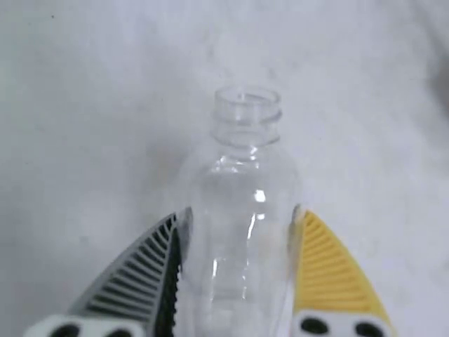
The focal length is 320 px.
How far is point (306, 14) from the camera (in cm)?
12.8
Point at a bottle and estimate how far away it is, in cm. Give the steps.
Pixel: (239, 189)
Edges: (193, 211), (291, 211)
Size in the image = 291 - 193 = 98 px
Actual size: about 4.4 cm
Depth = focal length * actual size / size in the image = 320 * 4.4 / 98 = 14.4 cm
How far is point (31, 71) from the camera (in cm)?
14.1
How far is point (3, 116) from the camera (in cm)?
14.6
